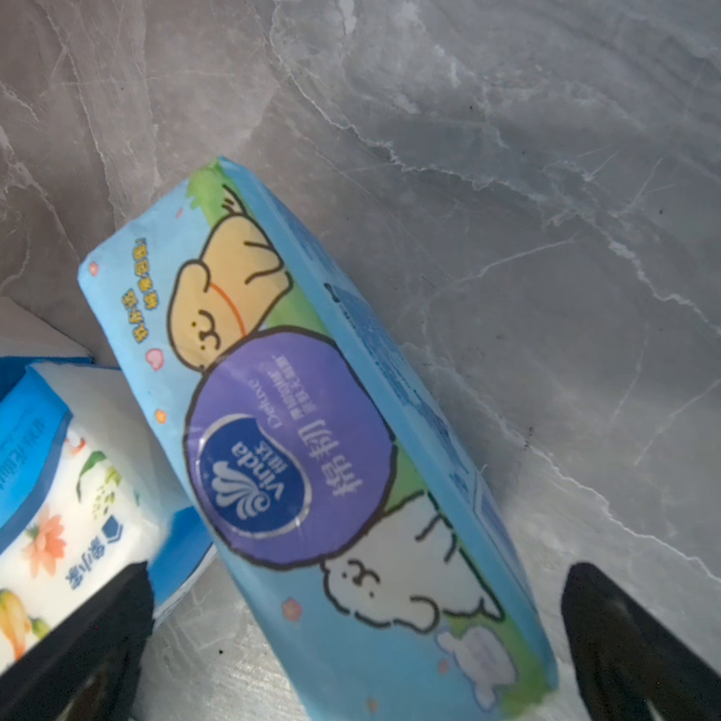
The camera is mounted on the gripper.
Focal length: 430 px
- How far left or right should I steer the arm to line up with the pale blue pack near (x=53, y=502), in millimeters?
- Just about 85mm to the left.
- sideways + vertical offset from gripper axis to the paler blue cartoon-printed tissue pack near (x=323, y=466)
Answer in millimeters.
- You'd move 9mm to the left and 22mm up.
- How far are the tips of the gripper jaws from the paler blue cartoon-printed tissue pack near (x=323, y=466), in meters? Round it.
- roughly 0.03m
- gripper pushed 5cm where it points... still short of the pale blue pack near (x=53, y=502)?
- No.
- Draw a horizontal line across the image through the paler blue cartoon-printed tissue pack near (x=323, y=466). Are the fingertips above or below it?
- The fingertips appear below the paler blue cartoon-printed tissue pack near (x=323, y=466) in the image.
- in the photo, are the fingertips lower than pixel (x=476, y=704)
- No.
